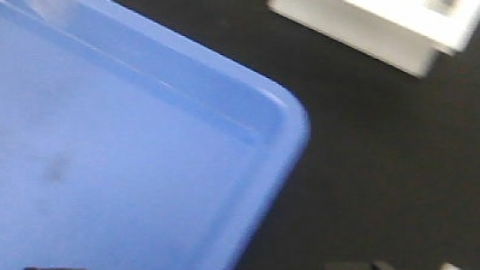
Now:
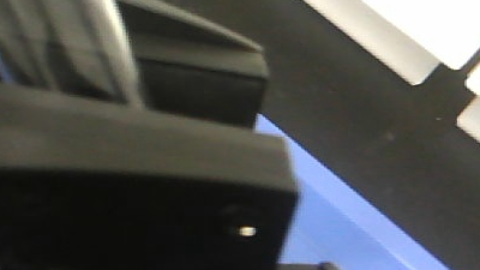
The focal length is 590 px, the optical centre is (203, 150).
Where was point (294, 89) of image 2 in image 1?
[149, 4]
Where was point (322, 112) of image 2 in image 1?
[172, 16]
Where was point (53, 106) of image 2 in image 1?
out of view
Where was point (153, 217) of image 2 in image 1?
out of view
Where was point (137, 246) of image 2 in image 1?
out of view
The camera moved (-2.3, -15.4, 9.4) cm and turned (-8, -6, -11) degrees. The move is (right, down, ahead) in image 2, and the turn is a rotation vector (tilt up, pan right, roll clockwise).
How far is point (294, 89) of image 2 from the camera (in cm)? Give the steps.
In image 1: (149, 4)
Lens distortion: small
Corrected for the turn = (149, 4) rotated by (8, 6, 11) degrees = (248, -88)
Parallax in y = -88 − 89 = -177 px
Pixels from centre = -88 − 150 = -238 px
Depth = (focal length × move down − pixels from centre × move ahead) ÷ parallax = (590 × (-15.4) − (-238) × 9.4) ÷ (-177) = (-9086 − (-2237.2)) ÷ (-177) = -6848.8 ÷ (-177) = 38.7 cm
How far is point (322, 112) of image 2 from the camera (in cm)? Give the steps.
In image 1: (172, 16)
Lens distortion: small
Corrected for the turn = (172, 16) rotated by (8, 6, 11) degrees = (269, -72)
Parallax in y = -72 − 112 = -184 px
Pixels from centre = -72 − 150 = -222 px
Depth = (focal length × move down − pixels from centre × move ahead) ÷ parallax = (590 × (-15.4) − (-222) × 9.4) ÷ (-184) = (-9086 − (-2086.8)) ÷ (-184) = -6999.2 ÷ (-184) = 38.0 cm
